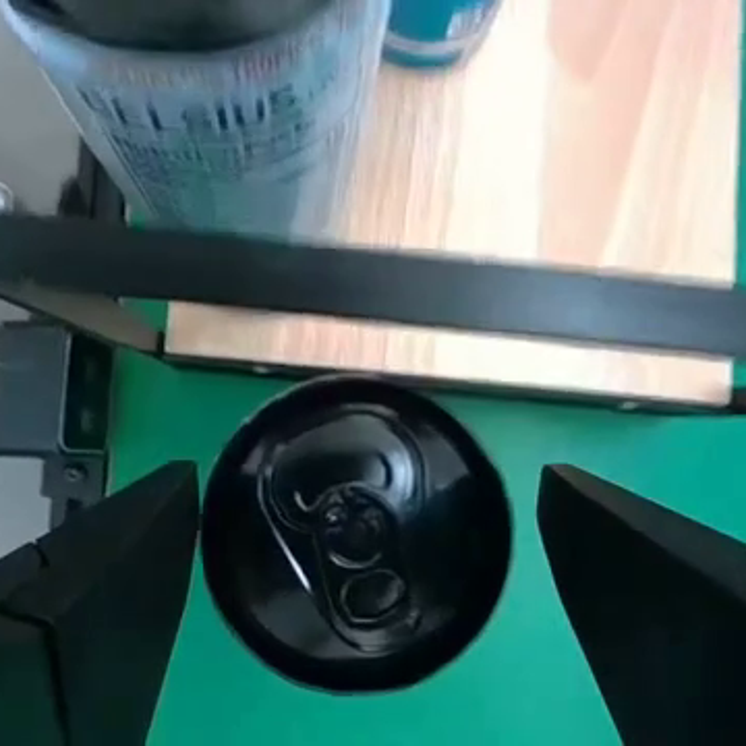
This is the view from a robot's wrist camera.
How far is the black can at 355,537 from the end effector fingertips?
0.009 m
